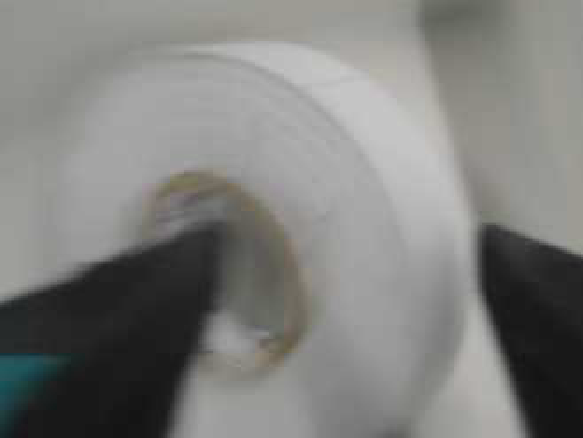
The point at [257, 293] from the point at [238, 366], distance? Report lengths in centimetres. approx 1.3 cm
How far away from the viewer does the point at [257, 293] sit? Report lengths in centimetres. 19.5 cm, roughly.
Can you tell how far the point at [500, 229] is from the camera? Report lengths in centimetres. I'd estimate 17.3 cm.
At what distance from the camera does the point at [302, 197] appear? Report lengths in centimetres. Its depth is about 19.1 cm.
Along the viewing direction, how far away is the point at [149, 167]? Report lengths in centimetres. I'd estimate 20.1 cm.
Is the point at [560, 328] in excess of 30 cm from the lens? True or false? false
